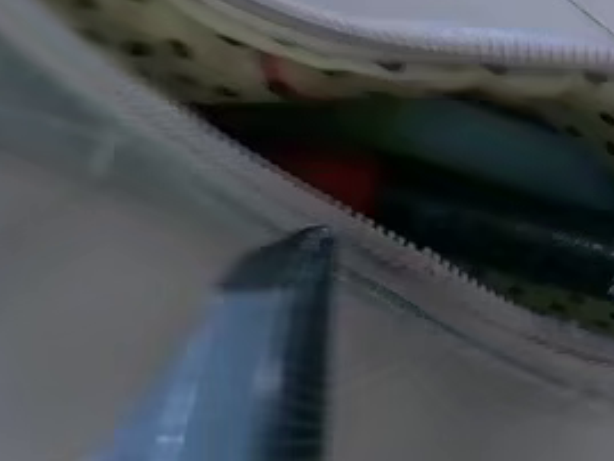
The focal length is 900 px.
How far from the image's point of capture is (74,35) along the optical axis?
13.2 cm

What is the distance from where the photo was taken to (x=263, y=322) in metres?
0.075

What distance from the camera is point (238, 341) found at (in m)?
0.073

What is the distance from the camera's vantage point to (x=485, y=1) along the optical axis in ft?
1.031

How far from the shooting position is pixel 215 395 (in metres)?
0.067

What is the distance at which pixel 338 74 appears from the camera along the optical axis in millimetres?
132

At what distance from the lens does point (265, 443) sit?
64 millimetres
